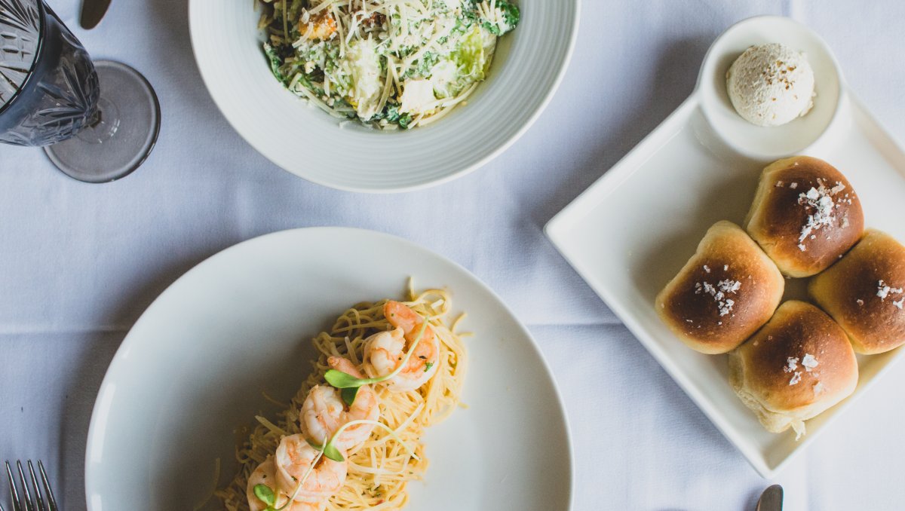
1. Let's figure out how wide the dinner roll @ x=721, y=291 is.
Approximately 0.069 m.
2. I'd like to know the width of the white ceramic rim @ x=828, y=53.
Approximately 0.084 m.
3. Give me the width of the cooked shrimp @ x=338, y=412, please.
Approximately 0.043 m.
